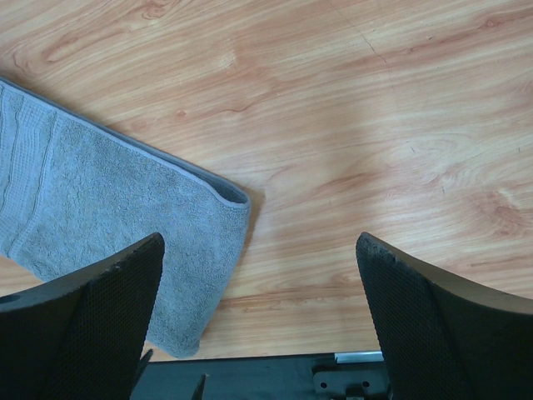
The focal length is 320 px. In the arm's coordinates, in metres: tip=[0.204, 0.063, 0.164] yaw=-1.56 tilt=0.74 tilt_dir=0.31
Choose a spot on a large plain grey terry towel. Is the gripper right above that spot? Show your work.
Large plain grey terry towel: at (86, 191)
Where the gripper would land: (306, 194)
Offset right in the image ≈ -0.226 m
Offset up in the image ≈ -0.001 m
Image right, in the arm's axes = (cos(yaw), sin(yaw)) = (cos(-1.56), sin(-1.56)) = (0.011, -1.000)
Image up, in the arm's axes = (-sin(yaw), cos(yaw)) = (1.000, 0.011)
Move = offset right × image right + offset up × image up = -0.226 × (0.011, -1.000) + (-0.001) × (1.000, 0.011) = (-0.003, 0.226) m
New position = tip + move = (0.204, 0.063) + (-0.003, 0.226) = (0.201, 0.289) m
Length of the move = √((-0.003)² + 0.226²) = 0.226 m
Lined up (within 0.02 m)? 0.226 ≥ 0.02, so no
